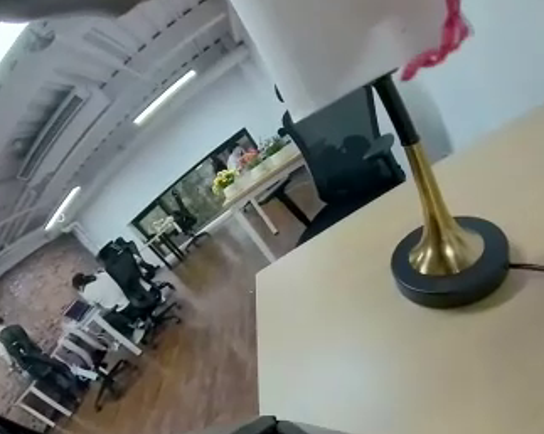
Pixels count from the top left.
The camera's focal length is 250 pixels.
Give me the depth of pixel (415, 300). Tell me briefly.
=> About 0.23 metres.
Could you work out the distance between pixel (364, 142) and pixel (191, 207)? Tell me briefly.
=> Around 3.51 metres.
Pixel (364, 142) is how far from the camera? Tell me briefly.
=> 1.21 metres, roughly.
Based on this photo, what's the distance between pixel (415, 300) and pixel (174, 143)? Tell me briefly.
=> 4.35 metres
